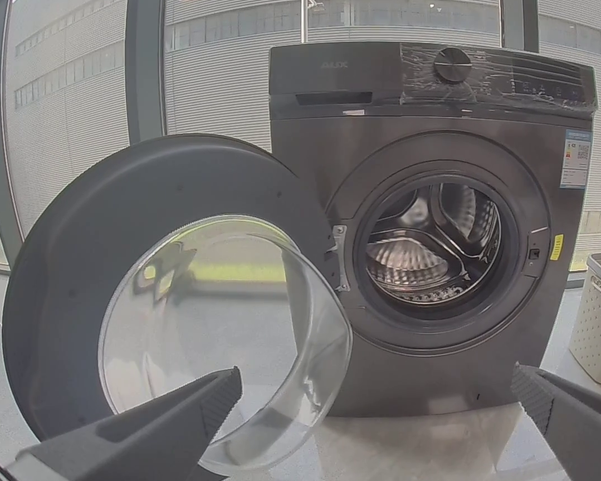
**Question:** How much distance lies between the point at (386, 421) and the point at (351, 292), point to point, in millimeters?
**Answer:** 407

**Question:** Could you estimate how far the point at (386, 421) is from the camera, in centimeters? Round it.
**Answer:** 67

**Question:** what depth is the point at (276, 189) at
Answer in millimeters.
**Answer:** 363

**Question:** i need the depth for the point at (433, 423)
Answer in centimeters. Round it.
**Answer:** 62

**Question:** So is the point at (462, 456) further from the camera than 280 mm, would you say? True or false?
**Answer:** true

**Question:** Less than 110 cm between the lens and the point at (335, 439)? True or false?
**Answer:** true

